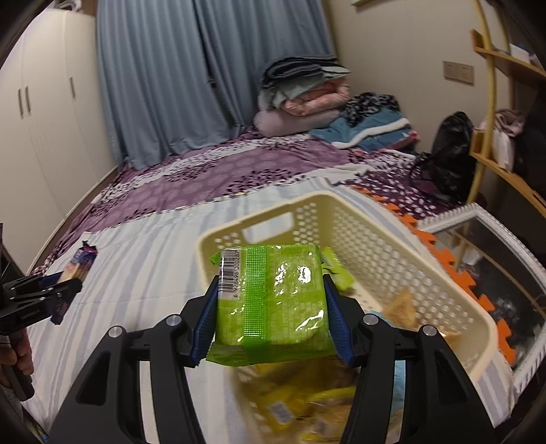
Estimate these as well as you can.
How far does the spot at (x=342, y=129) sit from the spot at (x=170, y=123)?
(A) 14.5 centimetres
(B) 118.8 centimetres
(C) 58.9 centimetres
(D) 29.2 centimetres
(B)
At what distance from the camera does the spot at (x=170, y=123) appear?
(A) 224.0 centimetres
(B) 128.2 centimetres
(B)
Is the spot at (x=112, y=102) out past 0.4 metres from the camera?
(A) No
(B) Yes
(B)
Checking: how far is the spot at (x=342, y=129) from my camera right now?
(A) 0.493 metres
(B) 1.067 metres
(B)
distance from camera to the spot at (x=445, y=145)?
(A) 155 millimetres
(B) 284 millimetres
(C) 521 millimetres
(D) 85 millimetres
(C)
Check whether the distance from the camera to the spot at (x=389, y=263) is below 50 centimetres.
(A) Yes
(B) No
(A)
